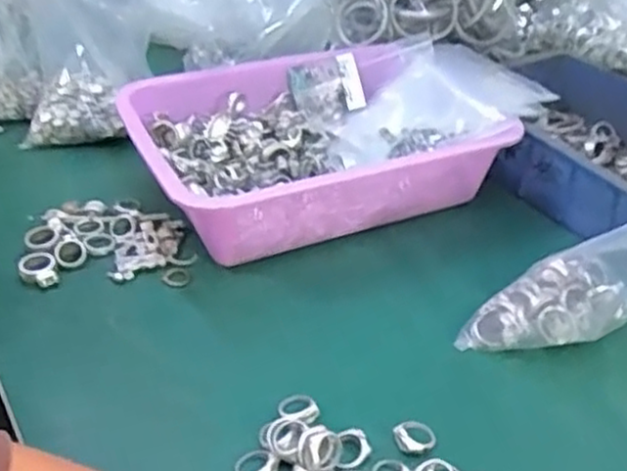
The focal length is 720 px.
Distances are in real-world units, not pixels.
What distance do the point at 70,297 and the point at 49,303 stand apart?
0.048 ft

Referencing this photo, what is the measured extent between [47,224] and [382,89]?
13.31 inches

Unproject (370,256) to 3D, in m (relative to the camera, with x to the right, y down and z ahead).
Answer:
(0.046, 0.017, 0.584)

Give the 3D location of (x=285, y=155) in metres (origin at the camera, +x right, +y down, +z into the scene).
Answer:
(-0.025, -0.071, 0.642)

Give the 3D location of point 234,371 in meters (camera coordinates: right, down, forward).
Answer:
(-0.051, 0.088, 0.472)

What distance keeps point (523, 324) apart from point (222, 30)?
53.1 centimetres

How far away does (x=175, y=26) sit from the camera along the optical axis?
81.9cm

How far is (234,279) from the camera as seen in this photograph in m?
0.549

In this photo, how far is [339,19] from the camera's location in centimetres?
79.8

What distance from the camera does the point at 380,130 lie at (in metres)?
0.676

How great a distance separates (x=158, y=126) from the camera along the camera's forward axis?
60.9 cm

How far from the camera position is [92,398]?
0.465 metres

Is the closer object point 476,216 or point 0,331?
point 0,331

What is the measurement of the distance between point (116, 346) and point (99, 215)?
0.139m

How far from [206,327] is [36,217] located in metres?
0.192

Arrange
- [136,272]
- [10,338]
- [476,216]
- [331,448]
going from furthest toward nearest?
[476,216] > [136,272] > [10,338] > [331,448]

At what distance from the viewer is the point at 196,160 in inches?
24.02

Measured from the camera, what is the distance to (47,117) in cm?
68.6

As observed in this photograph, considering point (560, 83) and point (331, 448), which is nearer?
point (331, 448)

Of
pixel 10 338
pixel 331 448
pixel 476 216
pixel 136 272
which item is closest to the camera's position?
pixel 331 448

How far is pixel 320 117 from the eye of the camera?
2.246 ft

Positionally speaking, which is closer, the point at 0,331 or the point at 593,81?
the point at 0,331

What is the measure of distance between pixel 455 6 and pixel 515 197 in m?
0.239
